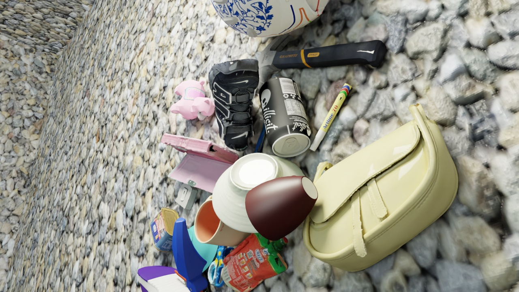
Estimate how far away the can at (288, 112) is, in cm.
71.1
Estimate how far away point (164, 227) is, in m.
0.91
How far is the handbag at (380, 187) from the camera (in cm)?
52.6
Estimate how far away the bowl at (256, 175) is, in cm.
65.6
